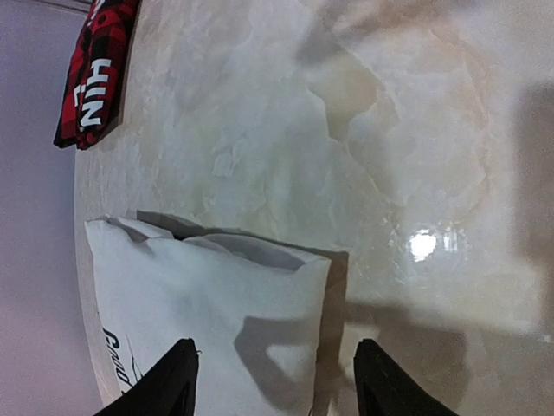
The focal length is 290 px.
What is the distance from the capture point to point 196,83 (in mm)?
182

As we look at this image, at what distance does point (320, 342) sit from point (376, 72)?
0.115 m

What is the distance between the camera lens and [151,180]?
0.220 metres

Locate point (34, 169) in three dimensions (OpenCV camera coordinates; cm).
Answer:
(-42.6, -6.0, 40.0)

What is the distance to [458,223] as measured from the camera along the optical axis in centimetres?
8.4

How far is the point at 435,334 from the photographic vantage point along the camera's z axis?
0.087m

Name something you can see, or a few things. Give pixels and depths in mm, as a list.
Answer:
- white T-shirt (209, 321): 117 mm

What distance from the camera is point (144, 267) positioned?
0.479ft

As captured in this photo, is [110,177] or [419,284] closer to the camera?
[419,284]

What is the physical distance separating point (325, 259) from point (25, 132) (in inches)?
22.03

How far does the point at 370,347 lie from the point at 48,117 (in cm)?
59.4

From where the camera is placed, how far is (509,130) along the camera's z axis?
2.84 inches

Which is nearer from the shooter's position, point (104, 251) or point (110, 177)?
point (104, 251)

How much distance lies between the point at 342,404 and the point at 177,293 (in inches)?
3.63

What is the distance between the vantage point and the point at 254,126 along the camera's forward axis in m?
0.146

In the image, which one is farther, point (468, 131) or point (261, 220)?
point (261, 220)

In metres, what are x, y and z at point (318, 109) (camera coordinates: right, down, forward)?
(0.019, -0.040, 0.120)

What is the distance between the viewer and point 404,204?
0.318ft
